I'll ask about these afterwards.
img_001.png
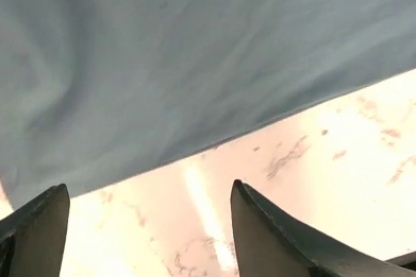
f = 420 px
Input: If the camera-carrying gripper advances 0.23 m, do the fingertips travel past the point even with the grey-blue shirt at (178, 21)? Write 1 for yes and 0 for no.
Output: 1
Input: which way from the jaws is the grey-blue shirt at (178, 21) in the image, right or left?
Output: Right.
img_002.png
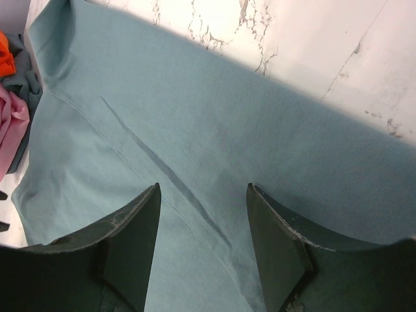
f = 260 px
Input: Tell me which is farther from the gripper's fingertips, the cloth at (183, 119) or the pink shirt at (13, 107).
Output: The pink shirt.
